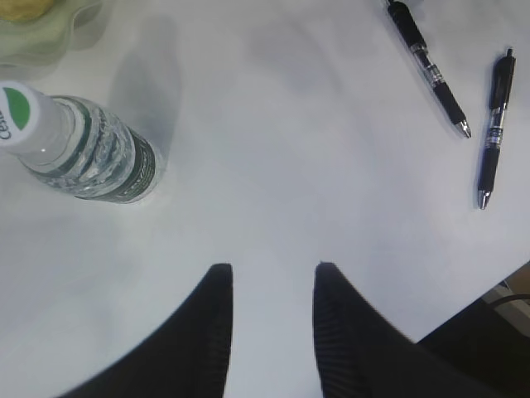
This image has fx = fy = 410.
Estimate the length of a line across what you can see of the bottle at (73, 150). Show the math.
Actual size: about 5.9 cm
Edges: (63, 192), (86, 100)
Apparent size = sqrt((86 - 63)^2 + (192 - 100)^2) = 95 px
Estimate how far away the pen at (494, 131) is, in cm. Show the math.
Actual size: about 14.0 cm
Edges: (484, 208), (506, 55)
Apparent size = sqrt((506 - 484)^2 + (208 - 55)^2) = 155 px
Depth = focal length * actual size / apparent size = 410 * 14.0 / 155 = 37.0 cm
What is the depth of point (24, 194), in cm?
36.3
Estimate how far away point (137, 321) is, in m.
0.353
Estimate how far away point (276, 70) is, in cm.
37.5
